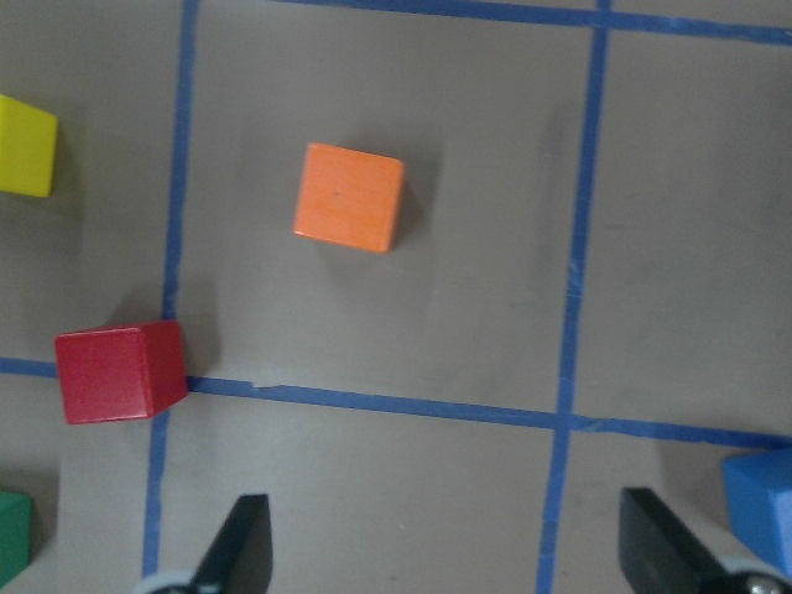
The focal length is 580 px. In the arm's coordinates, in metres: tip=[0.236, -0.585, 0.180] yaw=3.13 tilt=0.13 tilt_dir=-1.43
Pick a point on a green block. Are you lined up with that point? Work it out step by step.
Green block: pixel (15, 506)
Spot straight below the gripper: (425, 396)
Error right in the image ≈ -0.248 m
Error up in the image ≈ -0.061 m
Image right, in the arm's axes = (cos(yaw), sin(yaw)) = (cos(3.13), sin(3.13)) = (-1.000, 0.012)
Image up, in the arm's axes = (-sin(yaw), cos(yaw)) = (-0.012, -1.000)
Move = error right × image right + error up × image up = -0.248 × (-1.000, 0.012) + (-0.061) × (-0.012, -1.000) = (0.249, 0.058) m
New position = tip + move = (0.236, -0.585) + (0.249, 0.058) = (0.485, -0.527) m
Distance to move = √(0.249² + 0.058²) = 0.256 m
Lined up (within 0.02 m)? 0.256 ≥ 0.02, so no
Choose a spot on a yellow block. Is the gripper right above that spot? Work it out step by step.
Yellow block: pixel (29, 129)
Spot straight below the gripper: (425, 396)
Error right in the image ≈ -0.212 m
Error up in the image ≈ 0.155 m
Image right, in the arm's axes = (cos(yaw), sin(yaw)) = (cos(3.13), sin(3.13)) = (-1.000, 0.012)
Image up, in the arm's axes = (-sin(yaw), cos(yaw)) = (-0.012, -1.000)
Move = error right × image right + error up × image up = -0.212 × (-1.000, 0.012) + 0.155 × (-0.012, -1.000) = (0.210, -0.158) m
New position = tip + move = (0.236, -0.585) + (0.210, -0.158) = (0.446, -0.743) m
Distance to move = √(0.210² + (-0.158)²) = 0.263 m
Lined up (within 0.02 m)? 0.263 ≥ 0.02, so no
